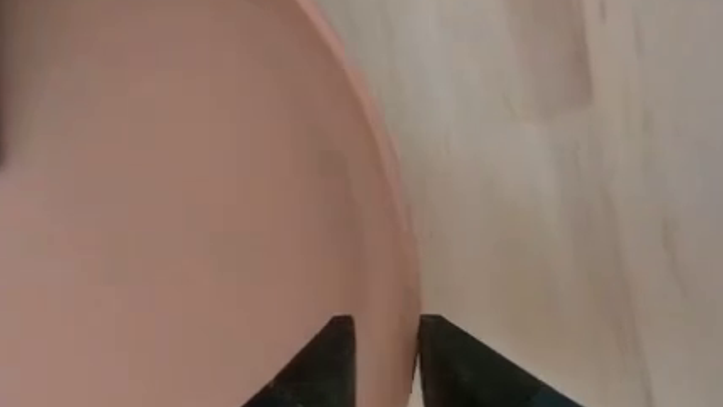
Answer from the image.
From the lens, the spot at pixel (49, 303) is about 14.9 centimetres away.
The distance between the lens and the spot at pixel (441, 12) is 20.8 centimetres.
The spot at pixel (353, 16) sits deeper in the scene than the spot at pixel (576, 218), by 3.1 centimetres.
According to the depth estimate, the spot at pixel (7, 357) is 14.9 centimetres from the camera.
